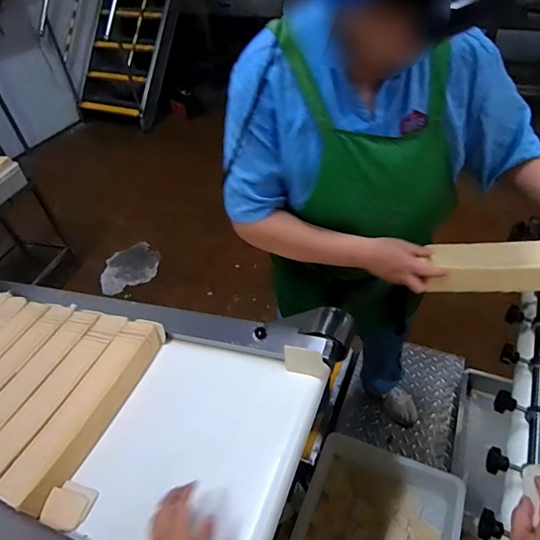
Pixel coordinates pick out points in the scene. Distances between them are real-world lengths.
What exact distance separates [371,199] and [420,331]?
154.4 cm

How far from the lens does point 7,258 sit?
2.439 meters

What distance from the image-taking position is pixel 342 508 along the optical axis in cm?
120.0

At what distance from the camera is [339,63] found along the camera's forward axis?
617mm

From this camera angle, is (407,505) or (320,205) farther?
(407,505)

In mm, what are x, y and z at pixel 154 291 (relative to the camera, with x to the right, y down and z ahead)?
(-692, 128, 2466)

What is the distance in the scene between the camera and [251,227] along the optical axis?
77.7 centimetres

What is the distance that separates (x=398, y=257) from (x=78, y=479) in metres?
0.683

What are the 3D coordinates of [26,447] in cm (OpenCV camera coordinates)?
(-43.4, 31.7, 73.7)

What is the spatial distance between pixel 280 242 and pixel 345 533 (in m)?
0.924

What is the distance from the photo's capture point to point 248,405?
0.793 m

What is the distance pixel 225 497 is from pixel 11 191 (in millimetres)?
1976

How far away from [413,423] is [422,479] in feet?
1.220

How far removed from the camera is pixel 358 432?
153.8cm

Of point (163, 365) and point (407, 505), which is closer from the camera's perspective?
point (163, 365)

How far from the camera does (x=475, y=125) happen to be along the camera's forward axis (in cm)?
71.7

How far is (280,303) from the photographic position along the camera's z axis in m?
1.107

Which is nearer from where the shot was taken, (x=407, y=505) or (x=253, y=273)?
(x=407, y=505)

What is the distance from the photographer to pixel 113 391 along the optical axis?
0.798 m

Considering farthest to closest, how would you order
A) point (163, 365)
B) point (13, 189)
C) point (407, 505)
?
point (13, 189)
point (407, 505)
point (163, 365)

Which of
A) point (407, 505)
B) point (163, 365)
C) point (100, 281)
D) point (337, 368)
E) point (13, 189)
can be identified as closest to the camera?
point (163, 365)

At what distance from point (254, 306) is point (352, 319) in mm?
1437

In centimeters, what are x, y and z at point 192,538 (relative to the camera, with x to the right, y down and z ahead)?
(-10.0, 34.8, 52.5)
